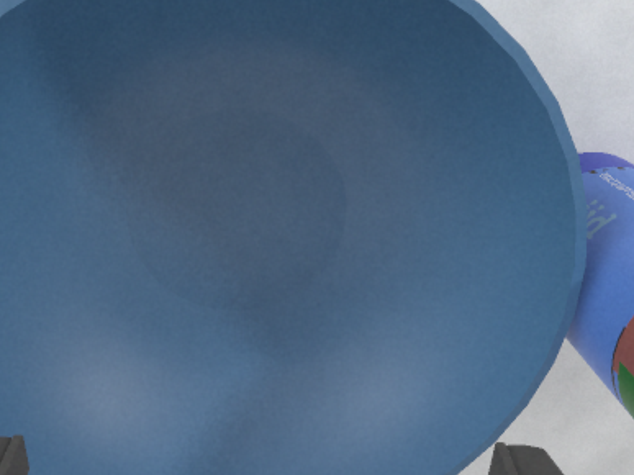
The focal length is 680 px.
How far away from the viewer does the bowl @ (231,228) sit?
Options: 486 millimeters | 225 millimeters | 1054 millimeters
225 millimeters
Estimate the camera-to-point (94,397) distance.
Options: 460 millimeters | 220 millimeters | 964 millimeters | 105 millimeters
220 millimeters
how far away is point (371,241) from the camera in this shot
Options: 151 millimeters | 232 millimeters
232 millimeters
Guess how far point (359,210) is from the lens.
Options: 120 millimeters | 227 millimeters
227 millimeters
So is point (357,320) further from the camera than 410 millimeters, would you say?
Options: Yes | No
No
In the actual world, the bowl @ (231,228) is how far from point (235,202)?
10 millimeters
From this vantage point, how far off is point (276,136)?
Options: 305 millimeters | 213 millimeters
213 millimeters
